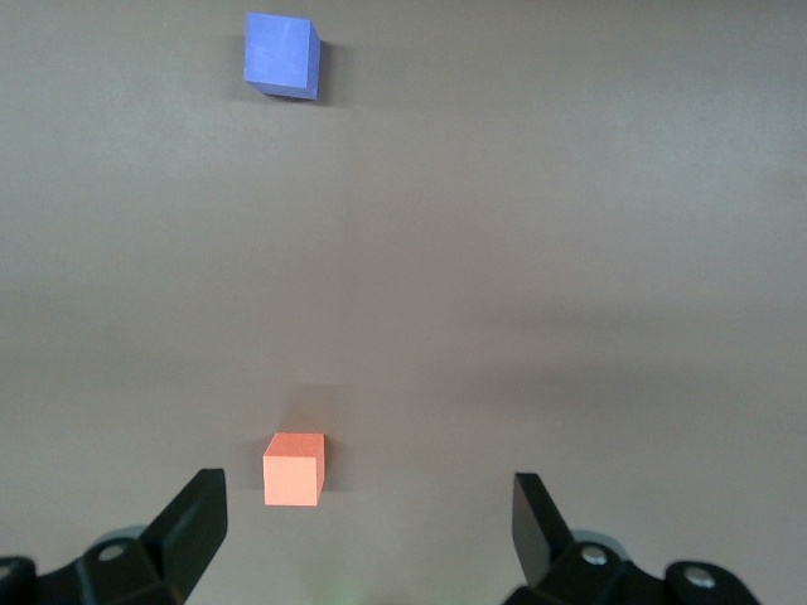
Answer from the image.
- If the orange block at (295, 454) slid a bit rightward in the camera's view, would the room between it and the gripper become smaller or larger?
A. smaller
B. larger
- A
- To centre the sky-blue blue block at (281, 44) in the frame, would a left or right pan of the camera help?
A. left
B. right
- A
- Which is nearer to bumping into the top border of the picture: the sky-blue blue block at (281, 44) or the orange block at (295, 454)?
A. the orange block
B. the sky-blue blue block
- B
